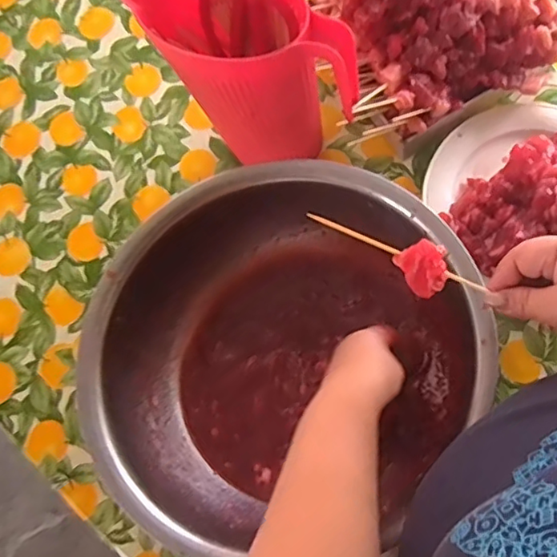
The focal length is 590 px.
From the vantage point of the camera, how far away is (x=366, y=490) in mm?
431

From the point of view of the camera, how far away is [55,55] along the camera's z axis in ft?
2.742

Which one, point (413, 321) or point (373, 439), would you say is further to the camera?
point (413, 321)

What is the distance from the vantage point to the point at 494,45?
0.624 m

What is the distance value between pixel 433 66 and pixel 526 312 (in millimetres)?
346

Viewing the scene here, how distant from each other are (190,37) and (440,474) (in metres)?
0.473

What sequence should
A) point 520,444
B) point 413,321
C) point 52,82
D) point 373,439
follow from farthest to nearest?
point 52,82, point 413,321, point 373,439, point 520,444

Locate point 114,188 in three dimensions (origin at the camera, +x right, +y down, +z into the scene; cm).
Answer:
(-18.8, -10.7, 76.5)

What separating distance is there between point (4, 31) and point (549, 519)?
2.909ft

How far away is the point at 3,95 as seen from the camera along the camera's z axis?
2.729 ft

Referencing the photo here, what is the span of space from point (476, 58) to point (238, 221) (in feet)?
1.055

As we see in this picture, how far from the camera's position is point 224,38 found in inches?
24.59

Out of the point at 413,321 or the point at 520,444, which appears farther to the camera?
the point at 413,321

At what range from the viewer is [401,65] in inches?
25.14

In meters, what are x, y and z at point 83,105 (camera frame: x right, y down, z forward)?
(-0.233, -0.216, 0.806)

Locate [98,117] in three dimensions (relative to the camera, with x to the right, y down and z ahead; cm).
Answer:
(-21.2, -19.9, 79.6)

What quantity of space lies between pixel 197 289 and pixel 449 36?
0.390 metres

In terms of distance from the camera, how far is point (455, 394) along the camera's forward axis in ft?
1.814

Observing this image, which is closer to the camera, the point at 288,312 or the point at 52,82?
the point at 288,312

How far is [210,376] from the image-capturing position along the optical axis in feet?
2.158

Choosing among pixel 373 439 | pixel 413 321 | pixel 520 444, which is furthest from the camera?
pixel 413 321

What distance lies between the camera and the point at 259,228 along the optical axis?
2.234 ft

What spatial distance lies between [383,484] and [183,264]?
32.0 cm
